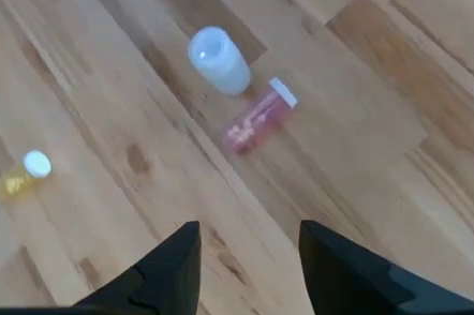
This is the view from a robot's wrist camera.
[request] Which half of the photo would you search to find the pale yellow bottle @ (x=30, y=170), right or left?
[reply] Left
[request] Suppose the image were accidentally flipped left-to-right. On which side of centre would the pale yellow bottle @ (x=30, y=170) then be, left or right?
[reply] Right
